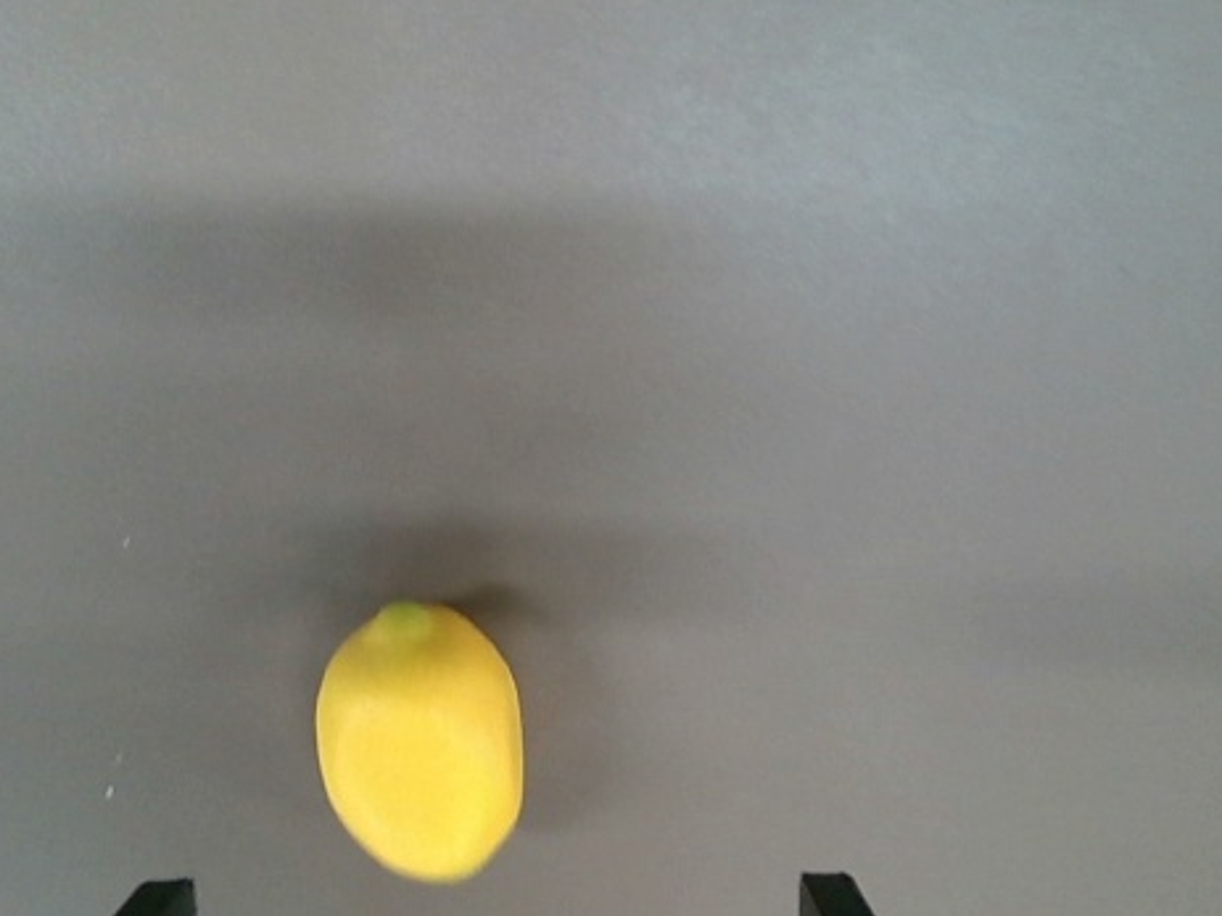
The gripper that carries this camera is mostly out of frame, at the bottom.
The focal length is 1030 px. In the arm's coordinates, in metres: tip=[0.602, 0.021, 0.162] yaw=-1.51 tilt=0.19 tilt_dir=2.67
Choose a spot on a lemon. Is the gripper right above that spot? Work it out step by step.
Lemon: at (420, 740)
Where the gripper would land: (579, 558)
Offset right in the image ≈ -0.042 m
Offset up in the image ≈ -0.039 m
Image right, in the arm's axes = (cos(yaw), sin(yaw)) = (cos(-1.51), sin(-1.51)) = (0.061, -0.998)
Image up, in the arm's axes = (-sin(yaw), cos(yaw)) = (0.998, 0.061)
Move = offset right × image right + offset up × image up = -0.042 × (0.061, -0.998) + (-0.039) × (0.998, 0.061) = (-0.041, 0.040) m
Target = tip + move = (0.602, 0.021) + (-0.041, 0.040) = (0.561, 0.061) m
Distance to move = √((-0.041)² + 0.040²) = 0.057 m
Lined up (within 0.02 m)? 0.057 ≥ 0.02, so no
